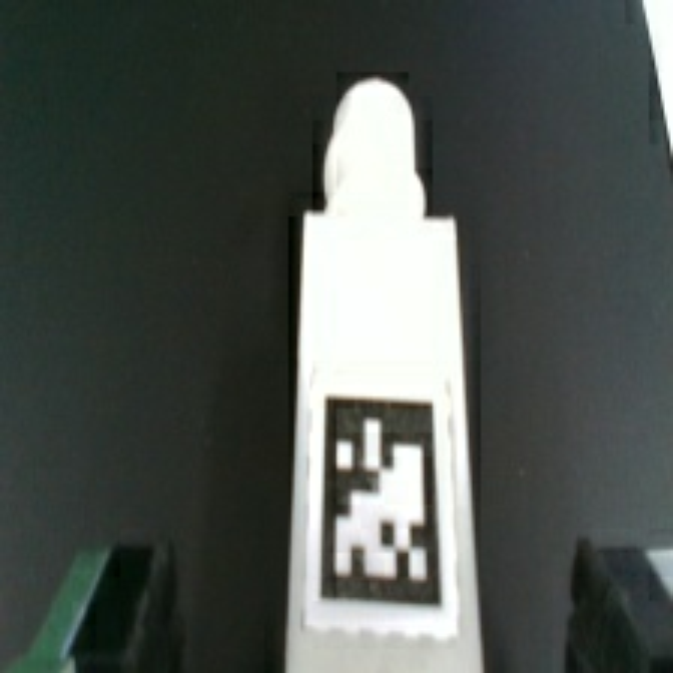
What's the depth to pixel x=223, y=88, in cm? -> Approximately 14.5 centimeters
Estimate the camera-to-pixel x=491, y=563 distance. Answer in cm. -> Approximately 10.8 centimeters
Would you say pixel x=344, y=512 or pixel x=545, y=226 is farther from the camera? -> Pixel x=545, y=226
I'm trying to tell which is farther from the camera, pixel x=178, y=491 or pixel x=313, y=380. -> Pixel x=178, y=491
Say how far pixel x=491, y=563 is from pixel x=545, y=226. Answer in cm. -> Approximately 5.7 centimeters
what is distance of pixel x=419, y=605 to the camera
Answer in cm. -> Approximately 7.6 centimeters
